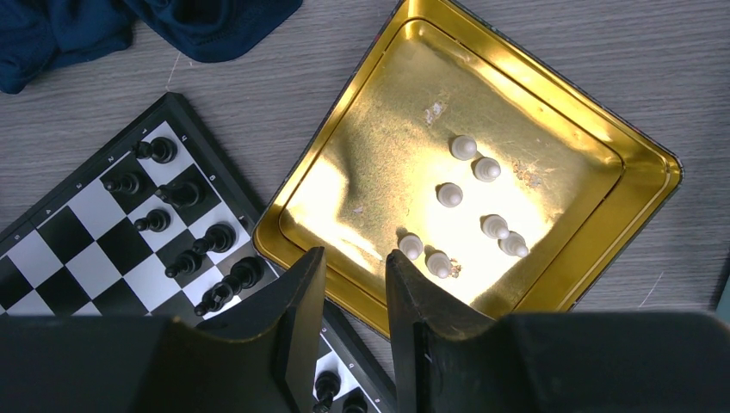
The forward offset of the board located at (84, 264) from the gripper's fingertips along the approach axis is 58 mm.
The left/right gap between the gripper fingers and the white pawn located at (465, 144) measures 70 mm to the right.
The remaining forward travel before the fingers are even with the gold tray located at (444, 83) is 131 mm.
